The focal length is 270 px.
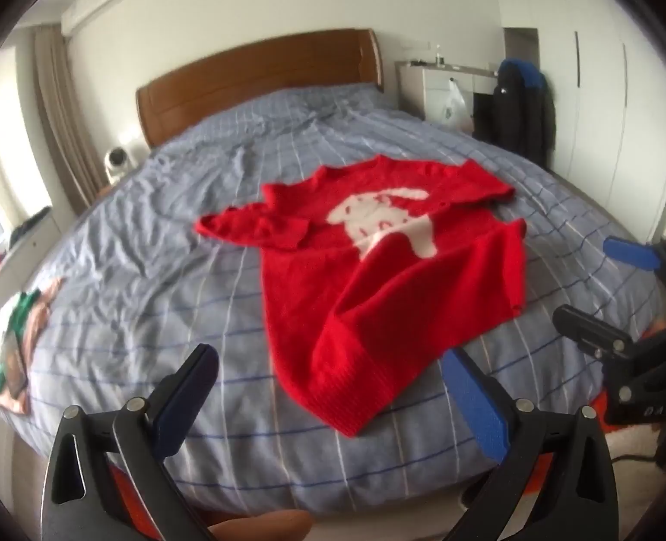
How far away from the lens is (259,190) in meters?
0.609

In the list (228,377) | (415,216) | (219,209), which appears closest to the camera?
(228,377)

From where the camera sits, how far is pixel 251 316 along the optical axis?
0.312 m

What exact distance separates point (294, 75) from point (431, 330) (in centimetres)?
191.4

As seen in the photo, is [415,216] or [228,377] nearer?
[228,377]

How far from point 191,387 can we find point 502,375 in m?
0.277

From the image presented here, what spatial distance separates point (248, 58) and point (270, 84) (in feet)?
0.905

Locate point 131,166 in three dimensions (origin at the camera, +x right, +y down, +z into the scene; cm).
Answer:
(-174.1, -91.1, 169.2)

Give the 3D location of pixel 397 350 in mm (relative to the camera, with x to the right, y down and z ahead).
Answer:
(60, 75, 239)

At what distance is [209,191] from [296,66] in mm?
1415

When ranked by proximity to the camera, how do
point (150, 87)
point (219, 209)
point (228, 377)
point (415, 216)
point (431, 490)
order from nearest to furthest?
point (431, 490)
point (228, 377)
point (415, 216)
point (219, 209)
point (150, 87)

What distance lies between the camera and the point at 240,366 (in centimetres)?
26.5

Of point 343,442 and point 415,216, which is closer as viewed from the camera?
point 343,442

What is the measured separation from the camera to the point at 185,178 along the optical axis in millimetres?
883

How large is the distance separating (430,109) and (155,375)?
6.350 ft

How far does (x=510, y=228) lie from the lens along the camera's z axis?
0.288 metres

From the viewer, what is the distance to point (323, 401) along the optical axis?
226 millimetres

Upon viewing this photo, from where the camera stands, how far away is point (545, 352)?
221mm

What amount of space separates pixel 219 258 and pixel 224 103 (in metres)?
1.692

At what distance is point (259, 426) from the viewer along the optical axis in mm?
224

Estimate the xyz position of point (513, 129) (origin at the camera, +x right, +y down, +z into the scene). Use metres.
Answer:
(1.283, -1.000, 1.377)

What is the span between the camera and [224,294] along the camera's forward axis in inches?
13.68

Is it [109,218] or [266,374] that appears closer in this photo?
[266,374]
